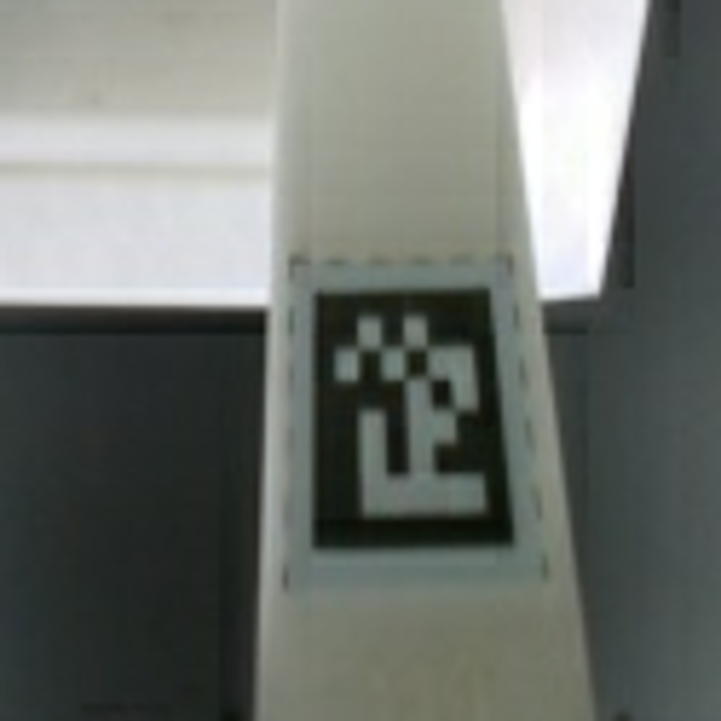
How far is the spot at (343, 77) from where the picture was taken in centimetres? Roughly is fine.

I'd estimate 10 centimetres.

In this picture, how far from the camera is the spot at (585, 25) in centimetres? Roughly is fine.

That's 16 centimetres.

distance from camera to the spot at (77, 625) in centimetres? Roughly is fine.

Around 30 centimetres.

